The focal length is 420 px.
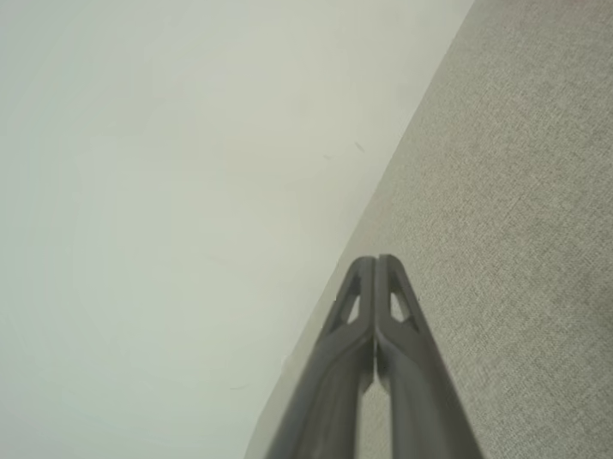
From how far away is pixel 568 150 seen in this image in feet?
0.625

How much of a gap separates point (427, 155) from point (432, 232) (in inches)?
4.09

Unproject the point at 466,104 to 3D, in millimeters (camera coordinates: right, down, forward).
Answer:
(130, -103, 332)

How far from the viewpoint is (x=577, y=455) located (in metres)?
0.132

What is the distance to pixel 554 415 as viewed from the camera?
146 millimetres

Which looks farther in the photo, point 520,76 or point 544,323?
point 520,76

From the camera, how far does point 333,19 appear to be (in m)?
0.549

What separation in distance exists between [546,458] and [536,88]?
0.205m

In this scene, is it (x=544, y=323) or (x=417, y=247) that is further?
(x=417, y=247)

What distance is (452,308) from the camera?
0.238m

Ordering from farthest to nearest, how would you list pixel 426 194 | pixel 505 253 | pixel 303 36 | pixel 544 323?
pixel 303 36
pixel 426 194
pixel 505 253
pixel 544 323

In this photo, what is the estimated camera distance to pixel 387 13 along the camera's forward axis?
549mm

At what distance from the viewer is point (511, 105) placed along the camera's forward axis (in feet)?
0.852

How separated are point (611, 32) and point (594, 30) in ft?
0.048

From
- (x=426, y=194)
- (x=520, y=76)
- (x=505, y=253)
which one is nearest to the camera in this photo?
(x=505, y=253)

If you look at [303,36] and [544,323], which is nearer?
[544,323]

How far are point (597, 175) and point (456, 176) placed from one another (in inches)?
5.33

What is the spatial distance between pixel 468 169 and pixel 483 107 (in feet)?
0.172

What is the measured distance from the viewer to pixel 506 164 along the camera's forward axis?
24.0 cm

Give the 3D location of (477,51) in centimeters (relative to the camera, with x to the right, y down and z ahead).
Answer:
(14.8, -15.6, 35.4)

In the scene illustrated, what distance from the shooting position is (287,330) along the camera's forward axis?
0.767 m

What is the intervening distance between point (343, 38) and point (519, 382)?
50.2cm

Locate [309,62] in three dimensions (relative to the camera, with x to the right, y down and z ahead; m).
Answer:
(0.007, -0.214, 0.565)
